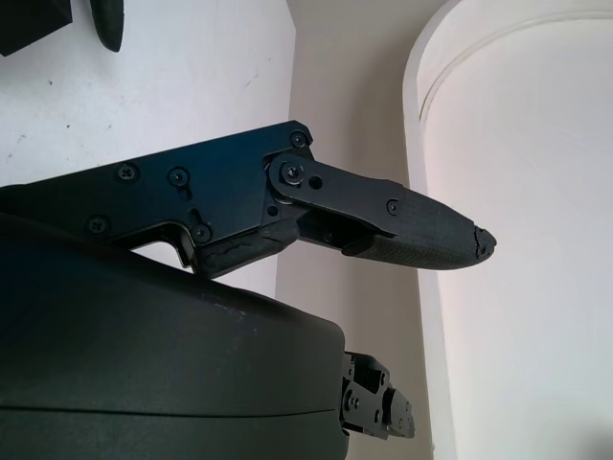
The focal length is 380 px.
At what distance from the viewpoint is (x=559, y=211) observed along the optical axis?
1.945 feet

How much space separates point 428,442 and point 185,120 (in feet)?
1.735

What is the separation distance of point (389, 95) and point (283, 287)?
444 millimetres

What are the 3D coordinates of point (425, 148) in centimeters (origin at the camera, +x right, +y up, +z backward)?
(21.3, 15.9, -72.2)

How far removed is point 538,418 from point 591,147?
0.428m

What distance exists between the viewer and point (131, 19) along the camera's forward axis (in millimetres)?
346

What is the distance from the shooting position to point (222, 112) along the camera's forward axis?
53.3 centimetres

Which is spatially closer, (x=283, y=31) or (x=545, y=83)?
(x=545, y=83)

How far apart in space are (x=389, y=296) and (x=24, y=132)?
51.6 cm

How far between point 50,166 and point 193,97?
0.233 meters

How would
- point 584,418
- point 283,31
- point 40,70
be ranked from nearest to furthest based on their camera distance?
point 40,70 < point 584,418 < point 283,31

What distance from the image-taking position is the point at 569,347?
1.753 ft

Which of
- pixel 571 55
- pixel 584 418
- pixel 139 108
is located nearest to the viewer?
pixel 139 108

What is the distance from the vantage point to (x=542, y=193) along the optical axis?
611 millimetres

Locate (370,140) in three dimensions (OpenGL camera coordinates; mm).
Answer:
(113, 183, -764)

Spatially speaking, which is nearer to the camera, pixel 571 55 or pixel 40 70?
pixel 40 70

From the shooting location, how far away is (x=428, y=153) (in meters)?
0.715

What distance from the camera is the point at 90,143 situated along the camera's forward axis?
0.964ft

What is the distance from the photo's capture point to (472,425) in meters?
0.552

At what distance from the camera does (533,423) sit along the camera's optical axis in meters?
0.526

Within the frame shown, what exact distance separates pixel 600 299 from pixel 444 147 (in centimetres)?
34.9

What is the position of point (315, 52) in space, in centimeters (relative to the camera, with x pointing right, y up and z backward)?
(0.2, 42.0, -88.3)

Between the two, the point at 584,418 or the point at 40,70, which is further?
the point at 584,418
